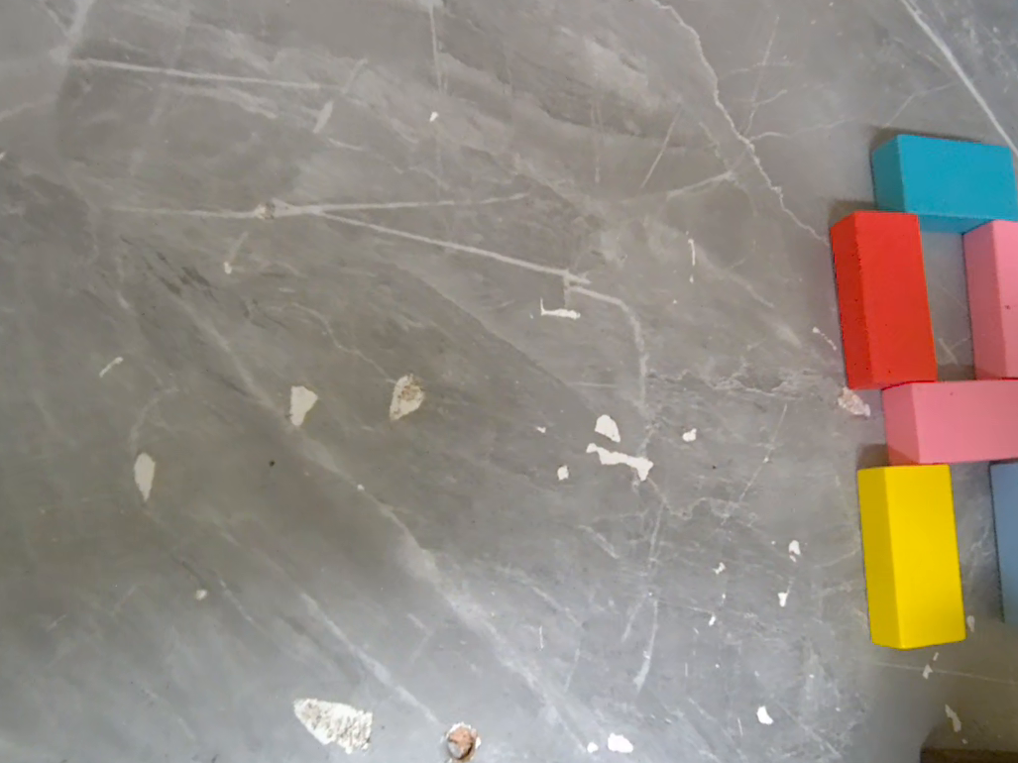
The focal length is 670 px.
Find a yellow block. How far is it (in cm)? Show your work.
Pixel: (913, 556)
Endpoints: (863, 561), (958, 552)
Size in the image = √((958 - 863)² + (561 - 552)²) = 95 px
Actual size ≈ 3.4 cm
Depth = focal length × actual size / size in the image = 670 × 3.4 / 95 = 24.0 cm
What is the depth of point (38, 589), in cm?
16.9
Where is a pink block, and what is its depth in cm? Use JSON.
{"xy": [1010, 297], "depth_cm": 26.7}
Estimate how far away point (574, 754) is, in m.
0.21
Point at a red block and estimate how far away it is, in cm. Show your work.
Pixel: (879, 297)
Endpoints: (871, 211), (893, 386)
Size in the image = √((893 - 871)² + (386 - 211)²) = 176 px
Actual size ≈ 6.2 cm
Depth = focal length × actual size / size in the image = 670 × 6.2 / 176 = 23.6 cm
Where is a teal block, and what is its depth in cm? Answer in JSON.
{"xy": [943, 179], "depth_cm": 26.0}
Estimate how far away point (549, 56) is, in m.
0.23
